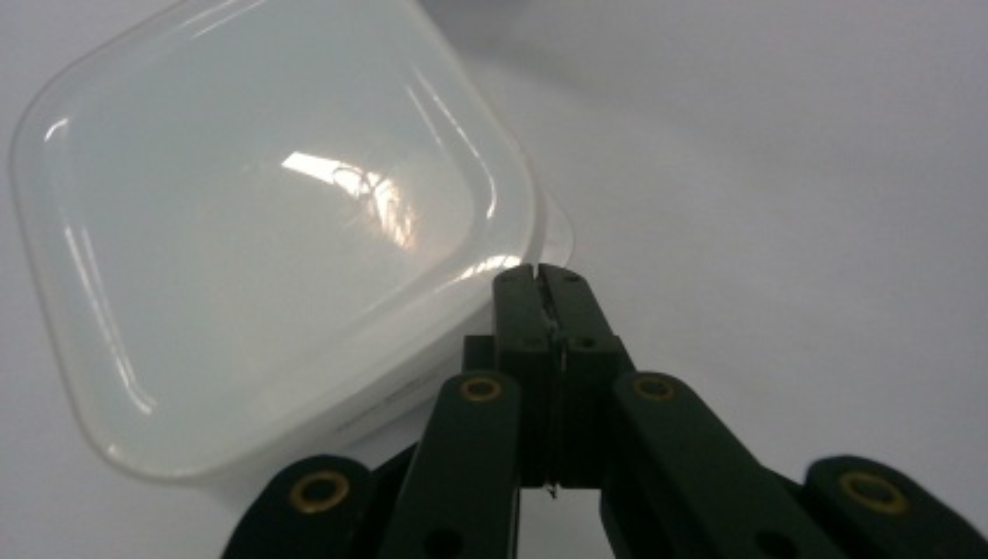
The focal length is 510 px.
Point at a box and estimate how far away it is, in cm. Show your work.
Location: (269, 220)
Endpoints: (39, 292), (516, 145)
Apparent span = √((516 - 39)² + (292 - 145)²) = 499 px
Real span ≈ 18.2 cm
Distance from the camera = focal length · real span / apparent span = 510 · 18.2 / 499 = 18.6 cm
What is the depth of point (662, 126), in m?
0.192
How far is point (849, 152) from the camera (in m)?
0.182
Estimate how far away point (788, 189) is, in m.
0.179
